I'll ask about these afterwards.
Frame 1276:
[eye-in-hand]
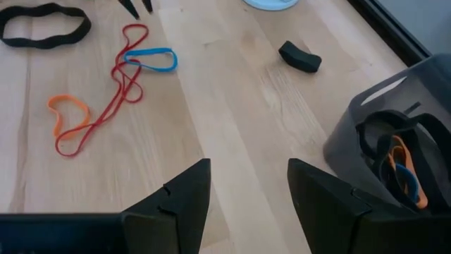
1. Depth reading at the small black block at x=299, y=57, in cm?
29.4 centimetres
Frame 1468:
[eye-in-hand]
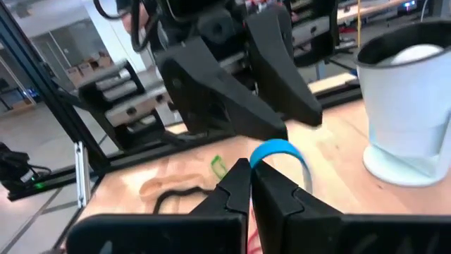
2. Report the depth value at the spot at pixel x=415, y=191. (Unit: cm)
30.5 centimetres
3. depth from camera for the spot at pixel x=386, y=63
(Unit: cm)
29.9 centimetres
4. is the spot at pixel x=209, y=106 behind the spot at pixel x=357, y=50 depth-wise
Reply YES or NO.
NO
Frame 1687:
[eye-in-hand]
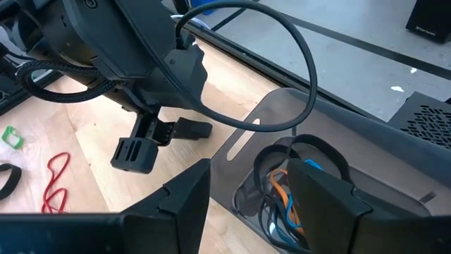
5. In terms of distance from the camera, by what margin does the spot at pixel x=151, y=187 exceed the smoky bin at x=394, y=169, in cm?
7.5 centimetres
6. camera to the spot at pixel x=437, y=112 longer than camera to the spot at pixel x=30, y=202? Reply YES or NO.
YES
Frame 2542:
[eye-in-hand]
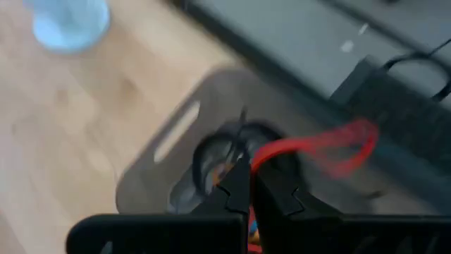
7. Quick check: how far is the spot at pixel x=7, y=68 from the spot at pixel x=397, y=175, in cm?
47.4 centimetres
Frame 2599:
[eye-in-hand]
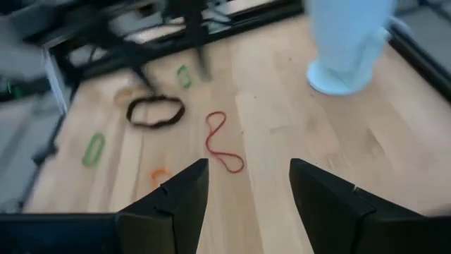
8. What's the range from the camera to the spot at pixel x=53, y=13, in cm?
15.6 centimetres
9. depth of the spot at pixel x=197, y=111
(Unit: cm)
44.4 centimetres
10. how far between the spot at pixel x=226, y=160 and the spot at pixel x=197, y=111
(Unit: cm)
13.1 centimetres
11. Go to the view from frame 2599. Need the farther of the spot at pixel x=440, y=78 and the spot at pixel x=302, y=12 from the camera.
the spot at pixel x=302, y=12
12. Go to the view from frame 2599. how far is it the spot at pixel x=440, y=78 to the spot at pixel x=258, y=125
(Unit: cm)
27.2 centimetres
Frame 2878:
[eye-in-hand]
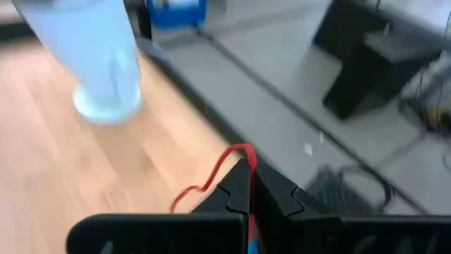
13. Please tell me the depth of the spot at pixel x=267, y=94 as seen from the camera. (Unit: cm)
179.6 centimetres
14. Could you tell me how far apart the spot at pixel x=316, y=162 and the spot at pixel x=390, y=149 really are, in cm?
64.1 centimetres
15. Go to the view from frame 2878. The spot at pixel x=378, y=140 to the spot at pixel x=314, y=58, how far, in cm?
102.9 centimetres
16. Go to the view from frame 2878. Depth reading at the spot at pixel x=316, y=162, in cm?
144.5 centimetres
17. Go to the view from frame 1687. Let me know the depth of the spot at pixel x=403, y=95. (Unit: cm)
121.2 centimetres
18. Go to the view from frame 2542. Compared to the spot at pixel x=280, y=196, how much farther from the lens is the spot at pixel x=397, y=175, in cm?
14.4 centimetres
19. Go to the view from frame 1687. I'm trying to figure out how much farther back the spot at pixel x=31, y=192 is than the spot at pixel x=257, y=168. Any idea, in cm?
8.2 centimetres
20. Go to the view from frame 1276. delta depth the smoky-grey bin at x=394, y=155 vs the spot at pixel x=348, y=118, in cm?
4.3 centimetres
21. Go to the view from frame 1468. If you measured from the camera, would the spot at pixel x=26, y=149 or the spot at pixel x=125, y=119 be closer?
the spot at pixel x=125, y=119
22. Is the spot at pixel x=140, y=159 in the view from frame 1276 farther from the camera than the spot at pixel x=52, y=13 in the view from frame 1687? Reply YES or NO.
YES
